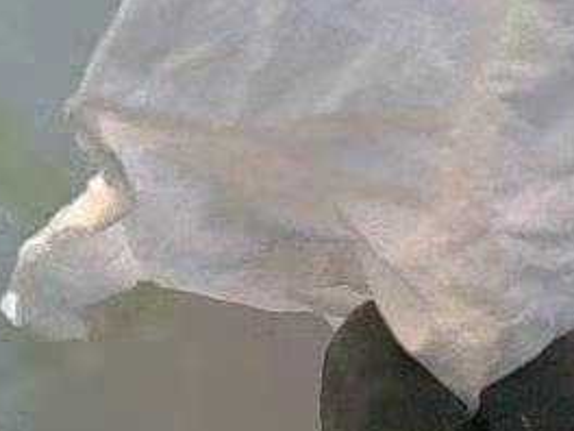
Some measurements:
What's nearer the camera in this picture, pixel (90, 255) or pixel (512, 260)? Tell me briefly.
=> Pixel (512, 260), I think.
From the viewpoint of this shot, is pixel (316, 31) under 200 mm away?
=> yes
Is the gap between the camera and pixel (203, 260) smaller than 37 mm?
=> no
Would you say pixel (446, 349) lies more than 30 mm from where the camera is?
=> yes
